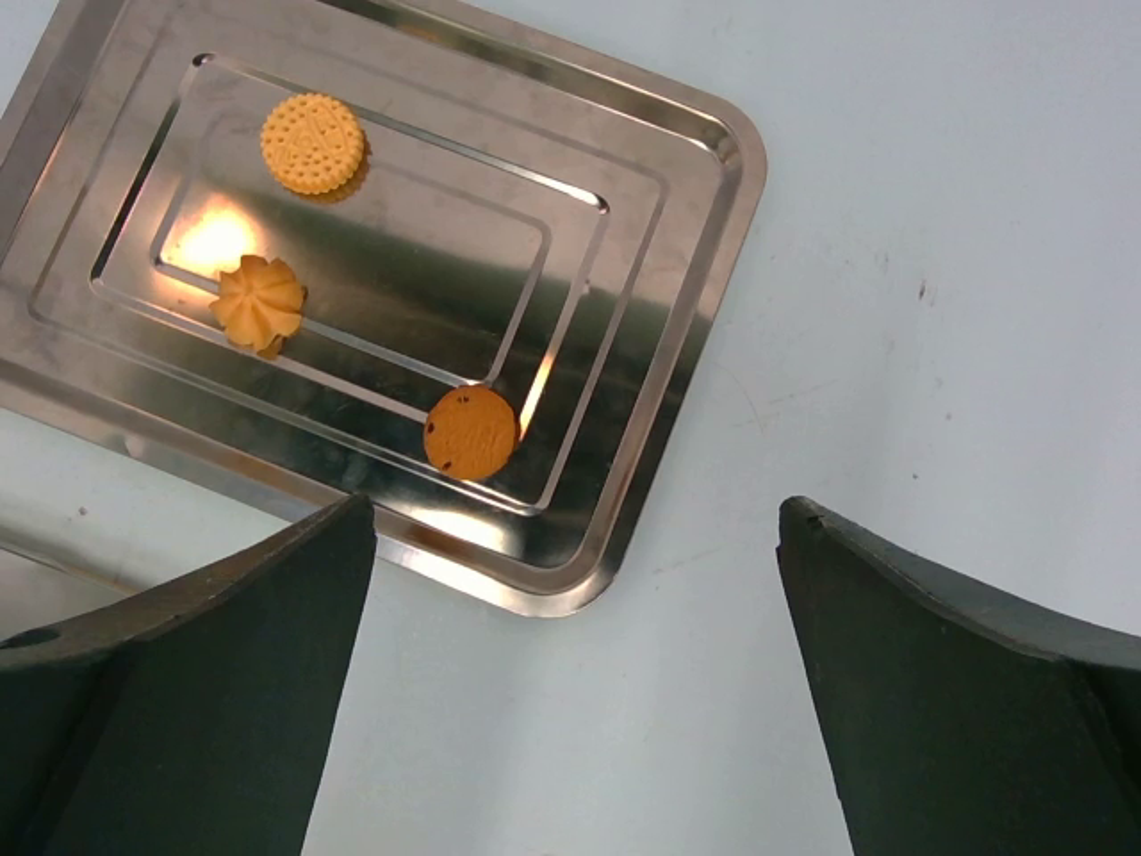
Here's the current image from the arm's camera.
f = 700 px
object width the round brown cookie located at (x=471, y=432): 4 cm
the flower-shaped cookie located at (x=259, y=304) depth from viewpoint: 32 cm
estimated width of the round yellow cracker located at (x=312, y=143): 5 cm
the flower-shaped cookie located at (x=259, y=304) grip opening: 4 cm
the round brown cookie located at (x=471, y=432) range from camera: 32 cm
